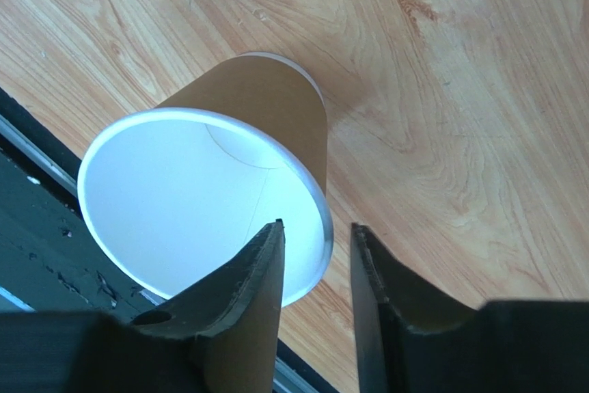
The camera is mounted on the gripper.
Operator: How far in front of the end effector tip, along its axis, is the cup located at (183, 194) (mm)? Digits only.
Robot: 29
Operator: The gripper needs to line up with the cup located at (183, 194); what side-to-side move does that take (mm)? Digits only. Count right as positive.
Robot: -54
